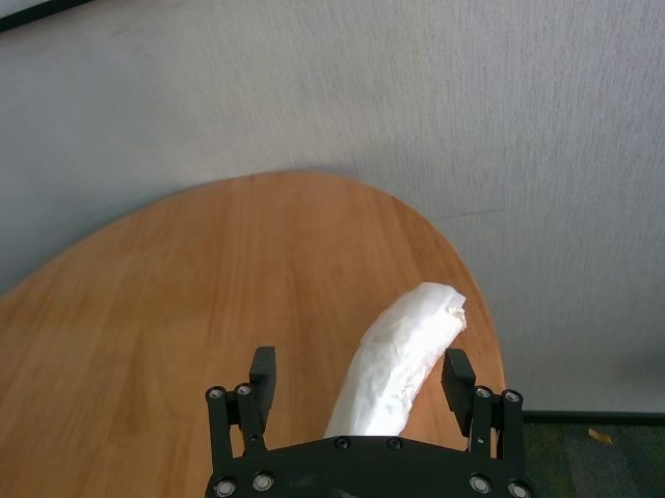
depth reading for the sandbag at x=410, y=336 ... 24.6 cm
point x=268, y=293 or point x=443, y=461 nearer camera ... point x=443, y=461
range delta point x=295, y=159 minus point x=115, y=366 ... 16.2 cm
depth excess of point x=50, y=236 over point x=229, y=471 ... 61.3 cm
